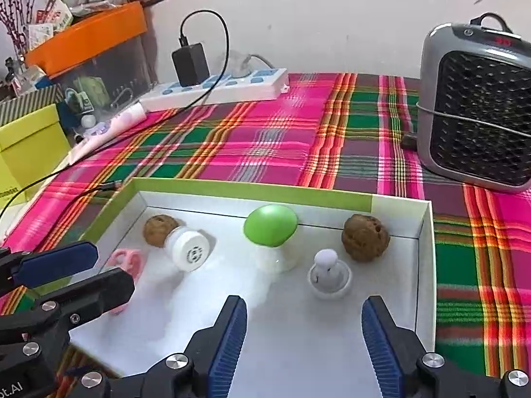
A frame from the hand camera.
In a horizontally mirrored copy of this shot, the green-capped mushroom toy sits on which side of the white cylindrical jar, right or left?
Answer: Left.
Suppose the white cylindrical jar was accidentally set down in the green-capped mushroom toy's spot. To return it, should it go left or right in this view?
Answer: Left.
